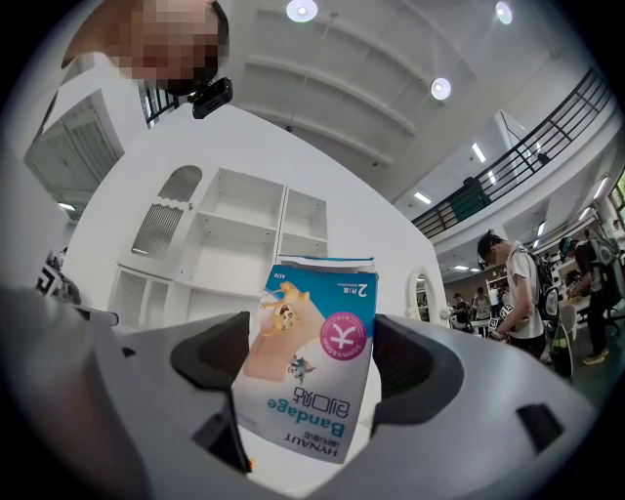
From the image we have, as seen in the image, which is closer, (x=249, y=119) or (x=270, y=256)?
(x=270, y=256)

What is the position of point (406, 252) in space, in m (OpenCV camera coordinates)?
(1.053, 0.081, 1.492)

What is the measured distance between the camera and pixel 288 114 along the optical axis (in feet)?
11.654

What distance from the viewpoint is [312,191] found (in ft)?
4.120

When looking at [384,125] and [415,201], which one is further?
[415,201]

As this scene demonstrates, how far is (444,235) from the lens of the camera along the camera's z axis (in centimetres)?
286.6

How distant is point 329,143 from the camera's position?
4.296m

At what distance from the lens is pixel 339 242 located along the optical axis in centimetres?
114.1

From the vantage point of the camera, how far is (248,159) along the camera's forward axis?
1.122 meters

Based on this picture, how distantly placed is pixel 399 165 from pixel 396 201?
4.388ft

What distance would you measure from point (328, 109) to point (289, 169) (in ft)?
13.409

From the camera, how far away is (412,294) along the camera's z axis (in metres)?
1.184

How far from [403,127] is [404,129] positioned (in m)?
0.078

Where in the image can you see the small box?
(311, 363)

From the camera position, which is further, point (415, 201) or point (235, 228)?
point (415, 201)

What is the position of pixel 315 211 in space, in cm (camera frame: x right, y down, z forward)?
(2.4, -24.4, 104.6)

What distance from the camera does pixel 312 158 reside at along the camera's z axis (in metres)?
1.504

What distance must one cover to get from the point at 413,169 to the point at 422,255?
392.3cm
